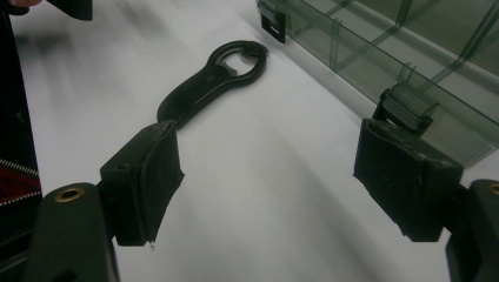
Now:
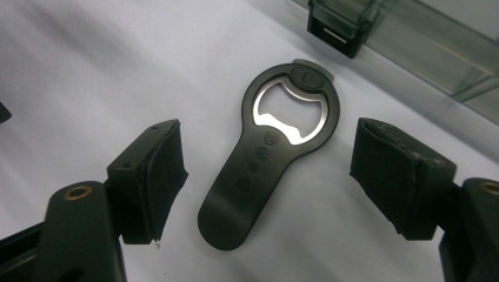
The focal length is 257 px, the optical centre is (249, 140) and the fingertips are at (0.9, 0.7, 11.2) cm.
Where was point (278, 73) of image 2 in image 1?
[238, 44]
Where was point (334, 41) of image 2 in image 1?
[274, 33]
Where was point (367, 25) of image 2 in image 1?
[281, 14]
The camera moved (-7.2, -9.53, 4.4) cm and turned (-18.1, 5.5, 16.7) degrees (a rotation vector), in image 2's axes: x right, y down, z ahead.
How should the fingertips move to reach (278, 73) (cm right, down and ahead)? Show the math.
Match in image 1: (238, 44)
Lens distortion: small
With the camera's turn undone = (238, 44) rotated by (18.1, -5.5, -16.7) degrees = (162, -53)
Parallax in y = -53 - 73 = -126 px
Pixels from centre = -53 - 140 = -193 px
Depth = (focal length * move down - pixels from centre * move ahead) / parallax = (257 * (-9.53) - (-193) * 4.4) / (-126) = (-2449.21 - (-849.2)) / (-126) = -1600.01 / (-126) = 12.7 cm
Right of the camera = (x - centre x) * depth / focal length = (278 - 249) * 12.7 / 257 = 1.4 cm
Down from the camera = (y - centre y) * depth / focal length = (73 - 140) * 12.7 / 257 = -3.3 cm
Offset = (right, down, depth) - fingertips = (1.4, -3.3, 12.7) - (0.9, 0.7, 11.2) = (0.5, -4.0, 1.5) cm
Between the fingers? no
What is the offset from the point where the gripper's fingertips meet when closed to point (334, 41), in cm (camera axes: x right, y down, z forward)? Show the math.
Match in image 1: (274, 33)
Lens distortion: small
With the camera's turn undone = (274, 33) rotated by (18.1, -5.5, -16.7) degrees = (200, -80)
Parallax in x = 200 - 334 = -134 px
Pixels from centre = 200 - 249 = -49 px
Depth = (focal length * move right - pixels from centre * move ahead) / parallax = (257 * (-7.2) - (-49) * 4.4) / (-134) = (-1850.4 - (-215.6)) / (-134) = -1634.8 / (-134) = 12.2 cm
Right of the camera = (x - centre x) * depth / focal length = (334 - 249) * 12.2 / 257 = 4.0 cm
Down from the camera = (y - centre y) * depth / focal length = (41 - 140) * 12.2 / 257 = -4.7 cm
Offset = (right, down, depth) - fingertips = (4.0, -4.7, 12.2) - (0.9, 0.7, 11.2) = (3.1, -5.4, 1.0) cm
Between the fingers? no
